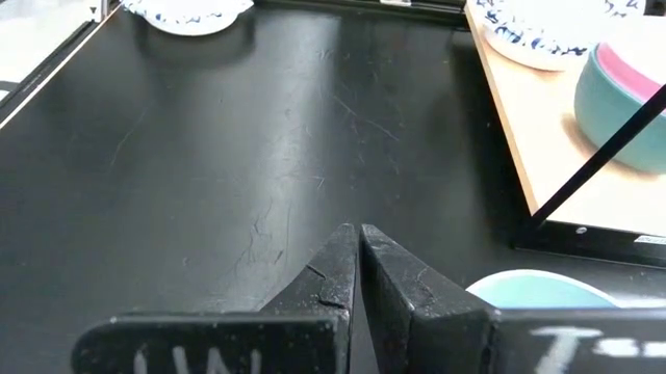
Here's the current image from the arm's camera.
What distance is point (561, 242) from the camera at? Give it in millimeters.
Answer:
Approx. 285 mm
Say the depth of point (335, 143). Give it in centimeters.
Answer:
Approx. 36.0 cm
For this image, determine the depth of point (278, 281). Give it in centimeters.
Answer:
Approx. 26.3 cm
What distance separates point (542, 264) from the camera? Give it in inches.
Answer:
Approx. 11.4 in
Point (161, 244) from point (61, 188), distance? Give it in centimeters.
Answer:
Approx. 11.5 cm
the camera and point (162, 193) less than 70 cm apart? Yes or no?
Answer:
Yes
